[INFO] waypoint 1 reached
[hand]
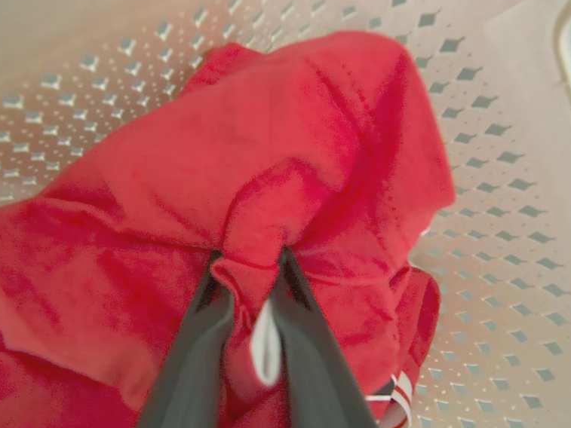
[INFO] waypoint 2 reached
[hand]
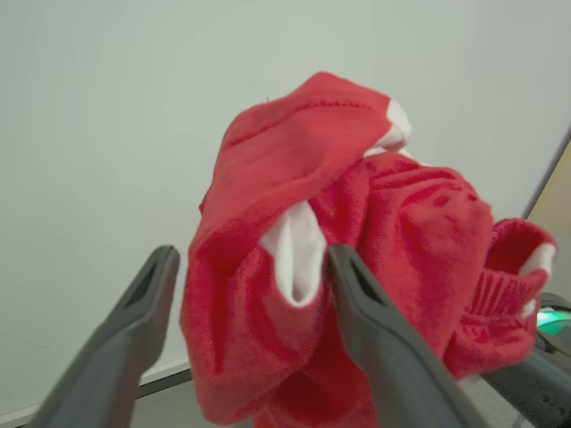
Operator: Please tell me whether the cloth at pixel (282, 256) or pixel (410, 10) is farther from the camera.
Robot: Pixel (410, 10)
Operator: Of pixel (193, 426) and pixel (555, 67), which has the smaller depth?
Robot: Pixel (193, 426)
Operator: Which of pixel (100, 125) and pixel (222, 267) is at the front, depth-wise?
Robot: Pixel (222, 267)
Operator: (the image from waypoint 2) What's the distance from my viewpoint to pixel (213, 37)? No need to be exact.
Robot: 0.49 meters
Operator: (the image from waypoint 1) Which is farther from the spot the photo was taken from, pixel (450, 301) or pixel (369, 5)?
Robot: Pixel (450, 301)
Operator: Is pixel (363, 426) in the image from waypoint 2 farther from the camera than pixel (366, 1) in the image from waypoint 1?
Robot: No
